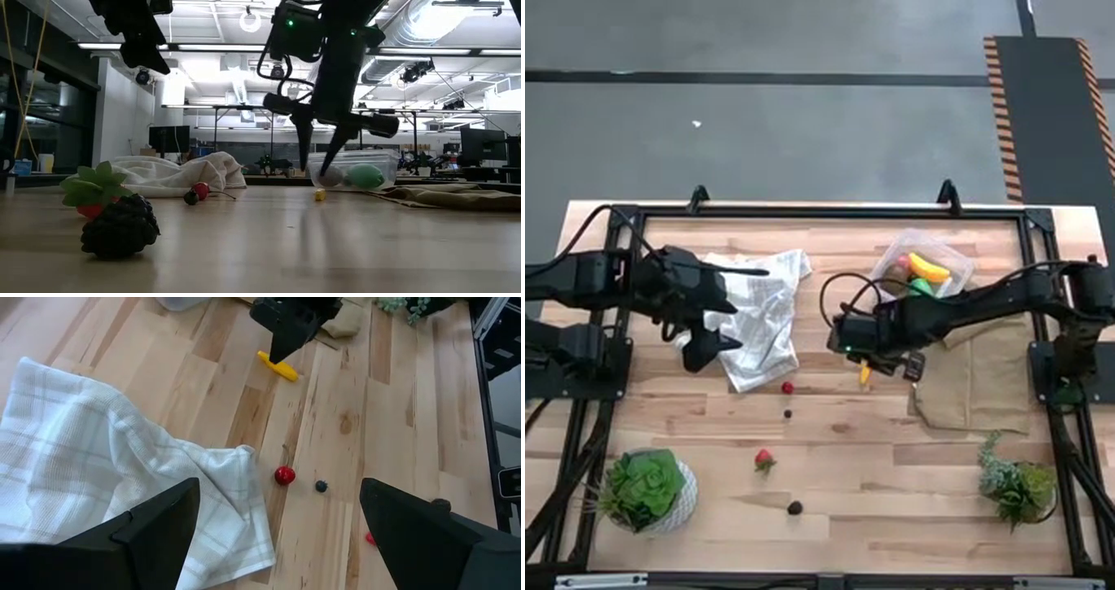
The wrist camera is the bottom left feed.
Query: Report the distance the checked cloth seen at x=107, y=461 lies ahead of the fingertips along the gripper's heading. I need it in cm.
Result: 12.7
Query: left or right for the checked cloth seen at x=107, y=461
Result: left
